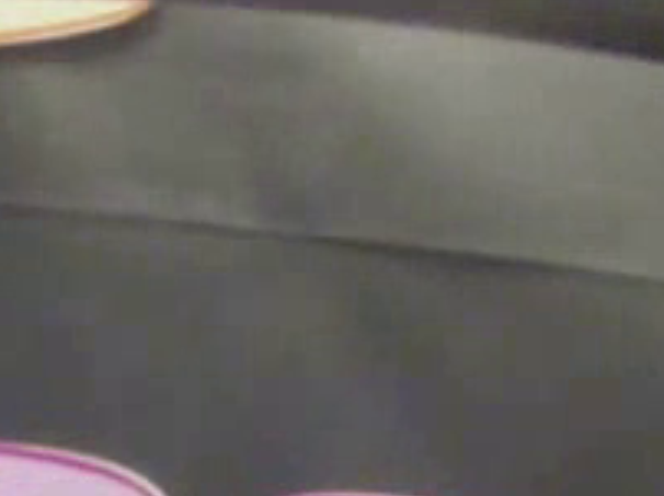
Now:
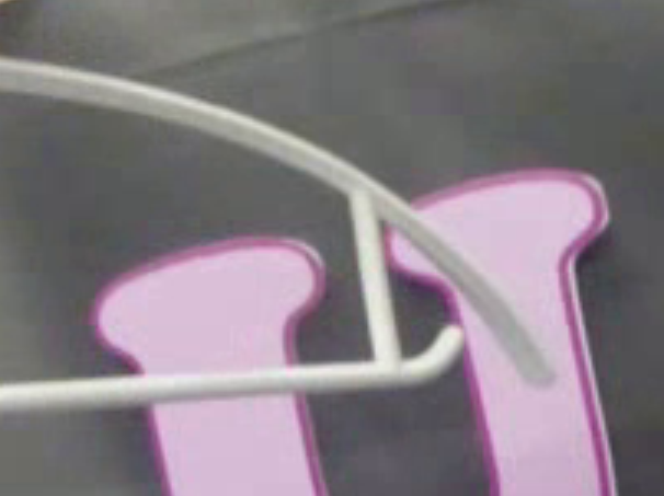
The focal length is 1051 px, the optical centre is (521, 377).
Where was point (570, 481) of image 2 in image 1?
out of view
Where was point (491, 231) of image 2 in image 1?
out of view
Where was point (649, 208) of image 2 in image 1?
out of view
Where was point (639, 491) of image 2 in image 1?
out of view
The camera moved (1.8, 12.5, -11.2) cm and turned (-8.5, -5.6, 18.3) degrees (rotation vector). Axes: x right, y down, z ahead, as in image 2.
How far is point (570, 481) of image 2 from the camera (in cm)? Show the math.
In image 1: out of view, so can't triangulate
Depth ≈ 55.5 cm
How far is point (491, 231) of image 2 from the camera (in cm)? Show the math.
In image 1: out of view, so can't triangulate
Depth ≈ 56.0 cm
